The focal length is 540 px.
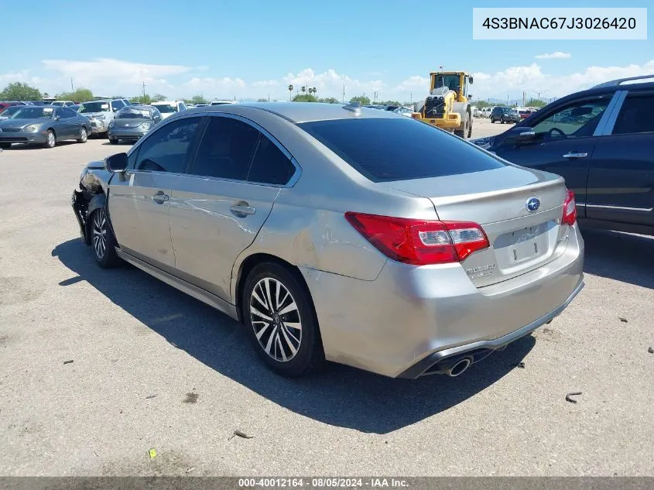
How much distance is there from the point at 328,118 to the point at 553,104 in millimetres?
3851

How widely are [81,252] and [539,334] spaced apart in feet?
16.8

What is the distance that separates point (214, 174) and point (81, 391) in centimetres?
168

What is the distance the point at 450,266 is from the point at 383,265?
1.09 ft

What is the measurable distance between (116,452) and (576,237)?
3.10 m

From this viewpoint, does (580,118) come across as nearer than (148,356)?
No

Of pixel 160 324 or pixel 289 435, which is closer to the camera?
pixel 289 435

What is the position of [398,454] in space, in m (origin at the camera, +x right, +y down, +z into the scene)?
(0.37, 1.06, 2.75)

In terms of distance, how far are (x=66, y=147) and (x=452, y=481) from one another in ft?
73.6

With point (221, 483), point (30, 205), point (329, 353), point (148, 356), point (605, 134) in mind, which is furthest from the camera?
point (30, 205)

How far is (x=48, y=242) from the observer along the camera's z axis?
688cm

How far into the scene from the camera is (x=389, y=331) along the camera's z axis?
9.05 ft

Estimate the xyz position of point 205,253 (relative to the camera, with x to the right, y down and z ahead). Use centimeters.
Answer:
(-88, 6, 389)

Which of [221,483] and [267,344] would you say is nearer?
[221,483]

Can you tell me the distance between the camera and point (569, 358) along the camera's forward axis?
3.73m

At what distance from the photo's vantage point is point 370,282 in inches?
109

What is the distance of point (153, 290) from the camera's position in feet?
16.7

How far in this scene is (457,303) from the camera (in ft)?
8.86

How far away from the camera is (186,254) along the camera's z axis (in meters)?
4.11

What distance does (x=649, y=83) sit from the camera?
560cm

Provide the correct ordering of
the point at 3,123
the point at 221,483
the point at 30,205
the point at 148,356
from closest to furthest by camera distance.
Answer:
1. the point at 221,483
2. the point at 148,356
3. the point at 30,205
4. the point at 3,123

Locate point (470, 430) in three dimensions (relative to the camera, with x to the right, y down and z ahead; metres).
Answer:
(0.78, 1.01, 2.94)

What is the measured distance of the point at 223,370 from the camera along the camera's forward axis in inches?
142
